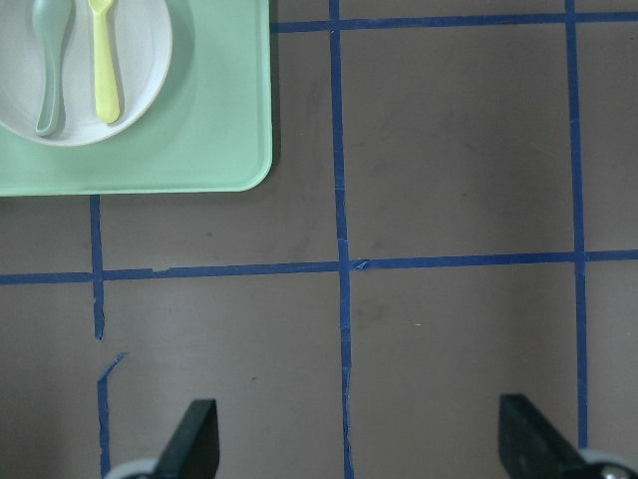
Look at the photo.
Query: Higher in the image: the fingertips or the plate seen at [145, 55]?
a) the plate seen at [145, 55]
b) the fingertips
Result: a
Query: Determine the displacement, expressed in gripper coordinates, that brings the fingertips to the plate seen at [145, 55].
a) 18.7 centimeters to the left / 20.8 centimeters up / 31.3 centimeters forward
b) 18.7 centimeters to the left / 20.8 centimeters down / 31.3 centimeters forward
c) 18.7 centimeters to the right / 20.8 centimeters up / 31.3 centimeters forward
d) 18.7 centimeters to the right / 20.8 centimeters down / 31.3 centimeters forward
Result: a
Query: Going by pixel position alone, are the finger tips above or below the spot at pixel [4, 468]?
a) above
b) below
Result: a
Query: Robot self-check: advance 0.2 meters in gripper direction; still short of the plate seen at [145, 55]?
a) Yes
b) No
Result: a
